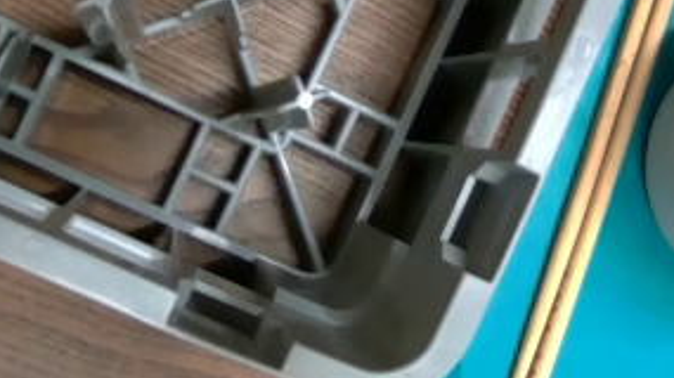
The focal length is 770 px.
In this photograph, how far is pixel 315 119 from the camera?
27.1 cm

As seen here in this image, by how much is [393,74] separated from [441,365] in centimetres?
12.4

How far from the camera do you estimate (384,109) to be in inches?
11.01

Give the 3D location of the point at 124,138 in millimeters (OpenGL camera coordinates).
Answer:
(-74, 18, -263)

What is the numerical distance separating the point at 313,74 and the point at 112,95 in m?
0.069

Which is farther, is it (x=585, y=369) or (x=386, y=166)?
(x=585, y=369)

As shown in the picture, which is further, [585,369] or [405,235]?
[585,369]

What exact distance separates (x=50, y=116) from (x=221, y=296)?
105mm

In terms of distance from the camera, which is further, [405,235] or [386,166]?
[386,166]

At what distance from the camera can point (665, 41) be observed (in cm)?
30.4

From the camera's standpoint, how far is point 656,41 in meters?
0.298

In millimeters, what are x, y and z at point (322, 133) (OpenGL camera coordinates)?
(-5, 20, -273)

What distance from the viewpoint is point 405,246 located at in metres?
0.228

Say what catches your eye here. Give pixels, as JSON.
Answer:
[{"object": "dish rack", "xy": [339, 324]}]

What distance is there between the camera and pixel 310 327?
206 mm

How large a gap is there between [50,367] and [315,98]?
0.132 metres

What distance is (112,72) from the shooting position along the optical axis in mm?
247

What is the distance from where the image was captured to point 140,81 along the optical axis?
25.0cm
